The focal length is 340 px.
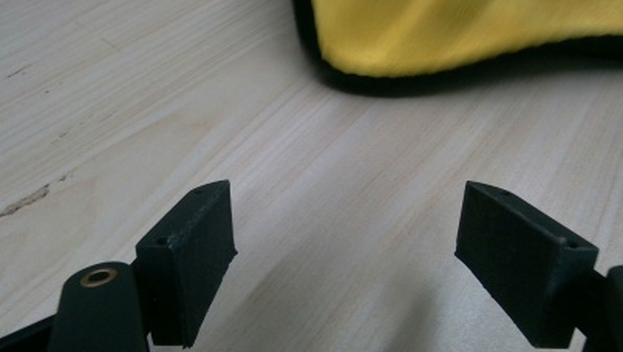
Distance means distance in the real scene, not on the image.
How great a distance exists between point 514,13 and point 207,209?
0.16m

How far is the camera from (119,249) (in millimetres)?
125

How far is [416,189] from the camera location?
5.42 inches

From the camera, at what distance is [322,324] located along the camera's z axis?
111mm

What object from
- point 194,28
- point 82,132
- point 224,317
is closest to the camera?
point 224,317

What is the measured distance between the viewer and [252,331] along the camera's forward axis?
0.11 m

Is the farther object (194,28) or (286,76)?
(194,28)

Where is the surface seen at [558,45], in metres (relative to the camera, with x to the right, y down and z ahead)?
(0.137, -0.072, 0.182)

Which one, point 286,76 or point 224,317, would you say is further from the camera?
point 286,76

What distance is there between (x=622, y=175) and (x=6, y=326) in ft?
0.78

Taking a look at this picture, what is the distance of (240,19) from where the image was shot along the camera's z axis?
0.20 meters

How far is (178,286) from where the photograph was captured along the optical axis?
0.06m

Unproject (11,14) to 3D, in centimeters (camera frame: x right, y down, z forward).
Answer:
(-18.4, -9.9, 20.7)

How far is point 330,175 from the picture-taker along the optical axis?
5.58 inches

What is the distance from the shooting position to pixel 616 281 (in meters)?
0.06

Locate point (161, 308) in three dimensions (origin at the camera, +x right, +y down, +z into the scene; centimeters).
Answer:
(-2.8, 2.4, 6.1)

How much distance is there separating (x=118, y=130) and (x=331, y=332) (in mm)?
129

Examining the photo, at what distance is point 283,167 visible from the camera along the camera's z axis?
14.4cm

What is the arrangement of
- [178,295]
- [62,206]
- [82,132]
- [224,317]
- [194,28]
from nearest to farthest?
[178,295] → [224,317] → [62,206] → [82,132] → [194,28]

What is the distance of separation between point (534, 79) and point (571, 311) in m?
0.15

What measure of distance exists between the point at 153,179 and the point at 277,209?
55 millimetres

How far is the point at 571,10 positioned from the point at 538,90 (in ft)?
0.12

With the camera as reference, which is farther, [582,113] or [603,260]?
[582,113]
